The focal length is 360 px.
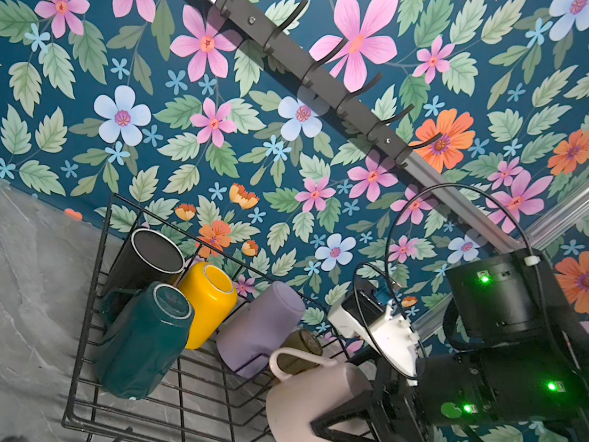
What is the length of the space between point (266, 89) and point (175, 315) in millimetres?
393

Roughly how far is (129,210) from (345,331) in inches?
17.65

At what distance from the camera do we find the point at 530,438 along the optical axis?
2.549 ft

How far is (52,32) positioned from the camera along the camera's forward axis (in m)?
0.457

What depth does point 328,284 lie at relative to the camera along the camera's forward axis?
85.9cm

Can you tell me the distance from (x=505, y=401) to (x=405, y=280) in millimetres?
604

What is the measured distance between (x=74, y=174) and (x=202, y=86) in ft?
0.838

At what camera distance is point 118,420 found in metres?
0.353

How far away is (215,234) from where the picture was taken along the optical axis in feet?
2.290

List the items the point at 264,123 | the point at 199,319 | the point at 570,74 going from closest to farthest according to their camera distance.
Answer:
the point at 199,319, the point at 264,123, the point at 570,74

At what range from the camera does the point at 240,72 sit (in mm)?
576

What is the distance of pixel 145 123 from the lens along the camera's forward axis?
55.7cm

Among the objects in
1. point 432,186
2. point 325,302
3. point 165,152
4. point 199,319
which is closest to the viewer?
point 199,319

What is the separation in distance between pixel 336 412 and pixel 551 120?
68.3 cm

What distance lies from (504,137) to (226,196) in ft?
1.703

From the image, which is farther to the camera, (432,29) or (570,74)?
(570,74)

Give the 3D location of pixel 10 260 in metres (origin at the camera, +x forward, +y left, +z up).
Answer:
(0.395, 0.372, -0.046)

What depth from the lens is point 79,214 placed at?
57.9 centimetres

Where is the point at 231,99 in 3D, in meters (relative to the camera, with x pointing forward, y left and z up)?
(0.590, 0.108, 0.184)

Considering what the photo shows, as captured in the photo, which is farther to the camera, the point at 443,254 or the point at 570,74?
the point at 443,254

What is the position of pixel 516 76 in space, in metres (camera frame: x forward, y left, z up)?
(0.724, -0.349, 0.218)

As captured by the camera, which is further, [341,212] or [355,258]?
[355,258]

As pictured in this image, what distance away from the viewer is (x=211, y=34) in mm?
535
